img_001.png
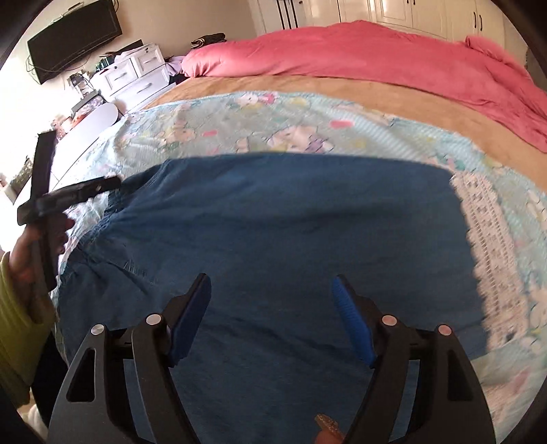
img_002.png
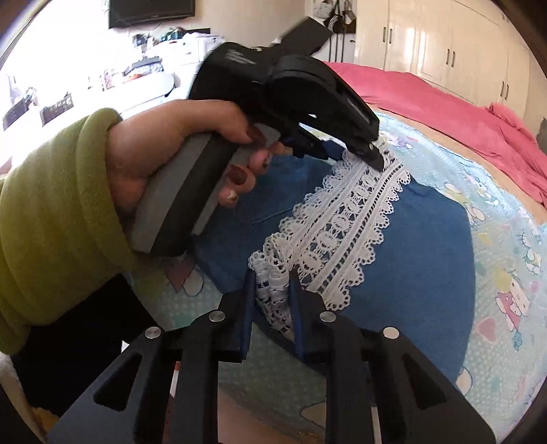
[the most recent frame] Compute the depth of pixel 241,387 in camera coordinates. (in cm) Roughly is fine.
~11 cm.
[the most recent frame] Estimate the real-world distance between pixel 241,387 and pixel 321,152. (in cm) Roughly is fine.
~21 cm.
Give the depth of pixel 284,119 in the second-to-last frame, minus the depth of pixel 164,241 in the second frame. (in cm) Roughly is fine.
19 cm.
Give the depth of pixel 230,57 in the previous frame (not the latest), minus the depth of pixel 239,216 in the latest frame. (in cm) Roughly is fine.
33 cm.
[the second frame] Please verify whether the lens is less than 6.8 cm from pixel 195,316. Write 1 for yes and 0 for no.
0
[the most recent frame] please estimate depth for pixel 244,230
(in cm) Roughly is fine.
~16 cm.
